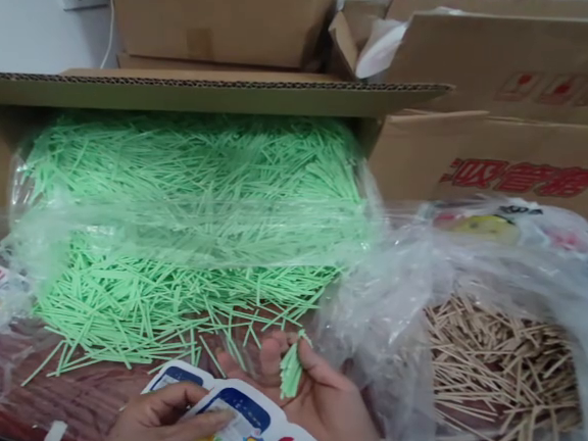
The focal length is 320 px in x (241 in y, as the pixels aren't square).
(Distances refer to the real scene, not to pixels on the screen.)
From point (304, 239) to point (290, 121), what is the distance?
0.254 meters

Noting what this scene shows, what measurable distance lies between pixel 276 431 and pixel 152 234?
35.0 centimetres

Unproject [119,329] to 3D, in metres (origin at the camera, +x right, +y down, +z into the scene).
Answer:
(-0.236, 0.196, 0.382)

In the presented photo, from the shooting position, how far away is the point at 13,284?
39.2 centimetres

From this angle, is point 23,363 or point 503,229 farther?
point 503,229

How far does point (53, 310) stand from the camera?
37.8 centimetres

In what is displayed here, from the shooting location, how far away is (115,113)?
0.496 metres

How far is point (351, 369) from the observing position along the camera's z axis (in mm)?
386

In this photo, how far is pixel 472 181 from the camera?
67.2 centimetres

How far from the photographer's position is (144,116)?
0.515 m

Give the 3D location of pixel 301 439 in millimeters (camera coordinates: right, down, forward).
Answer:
(6, 212, 216)

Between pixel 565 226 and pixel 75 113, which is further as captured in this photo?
pixel 565 226

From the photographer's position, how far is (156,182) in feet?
1.488

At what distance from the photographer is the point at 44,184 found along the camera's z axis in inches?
16.41

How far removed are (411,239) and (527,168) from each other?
36.5 centimetres

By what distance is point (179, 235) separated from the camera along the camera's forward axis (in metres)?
0.442

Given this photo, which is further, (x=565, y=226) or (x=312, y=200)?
(x=565, y=226)

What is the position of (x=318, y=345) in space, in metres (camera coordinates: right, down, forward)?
(0.031, 0.213, 0.403)

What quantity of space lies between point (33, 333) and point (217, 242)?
0.964 ft

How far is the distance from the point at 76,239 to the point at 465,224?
25.20 inches

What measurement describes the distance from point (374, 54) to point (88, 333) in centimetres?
65.5

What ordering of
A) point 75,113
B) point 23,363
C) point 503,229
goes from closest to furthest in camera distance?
1. point 23,363
2. point 75,113
3. point 503,229

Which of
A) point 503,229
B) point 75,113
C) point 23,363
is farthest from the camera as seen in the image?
point 503,229
